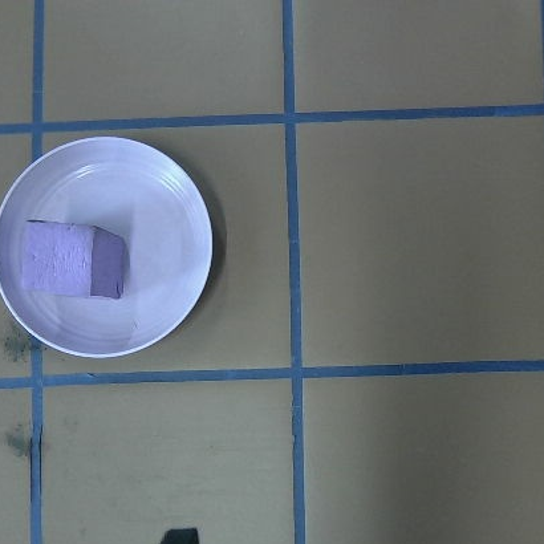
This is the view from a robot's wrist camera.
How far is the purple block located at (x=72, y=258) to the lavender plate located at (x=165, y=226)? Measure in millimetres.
About 94 mm
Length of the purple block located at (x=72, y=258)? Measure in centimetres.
About 8.3 cm
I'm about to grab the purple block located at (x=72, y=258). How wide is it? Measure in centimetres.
About 5.9 cm
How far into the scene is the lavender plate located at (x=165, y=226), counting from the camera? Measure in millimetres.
About 570 mm
